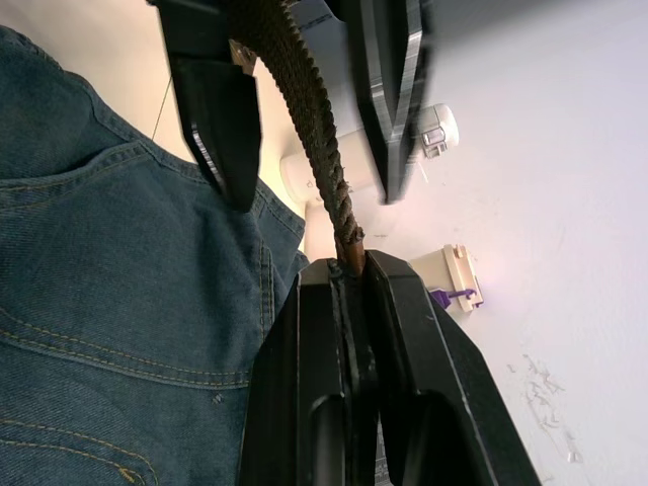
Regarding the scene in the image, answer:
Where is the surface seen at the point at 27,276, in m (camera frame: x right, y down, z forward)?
(-0.140, 0.018, 0.183)

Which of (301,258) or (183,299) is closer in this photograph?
(183,299)

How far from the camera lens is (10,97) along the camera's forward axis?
196 millimetres

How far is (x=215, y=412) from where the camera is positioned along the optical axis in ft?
0.899

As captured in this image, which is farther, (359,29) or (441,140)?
(441,140)

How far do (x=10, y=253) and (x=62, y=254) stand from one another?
25 mm

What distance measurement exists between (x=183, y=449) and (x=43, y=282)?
13.0 centimetres

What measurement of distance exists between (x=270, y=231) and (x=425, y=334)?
38.3 cm

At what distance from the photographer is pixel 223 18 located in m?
0.130

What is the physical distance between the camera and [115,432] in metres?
0.202

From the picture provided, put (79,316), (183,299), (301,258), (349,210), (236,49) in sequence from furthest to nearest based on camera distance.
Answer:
(301,258), (183,299), (79,316), (236,49), (349,210)

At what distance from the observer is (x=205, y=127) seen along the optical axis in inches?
5.05

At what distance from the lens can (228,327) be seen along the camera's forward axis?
308 millimetres

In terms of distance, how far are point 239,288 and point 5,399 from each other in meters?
0.182

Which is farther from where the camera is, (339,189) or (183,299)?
(183,299)

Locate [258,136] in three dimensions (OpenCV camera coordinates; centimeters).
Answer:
(-2.5, -3.9, 14.9)

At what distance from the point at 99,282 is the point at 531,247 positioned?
1.916 ft

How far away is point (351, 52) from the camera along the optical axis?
98 millimetres

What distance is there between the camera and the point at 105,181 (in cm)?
24.7

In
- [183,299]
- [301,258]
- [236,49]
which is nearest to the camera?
[236,49]

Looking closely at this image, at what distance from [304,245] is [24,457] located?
1.318ft

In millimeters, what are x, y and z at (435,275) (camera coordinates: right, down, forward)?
(156, 51, 556)

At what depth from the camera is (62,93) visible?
0.228 meters
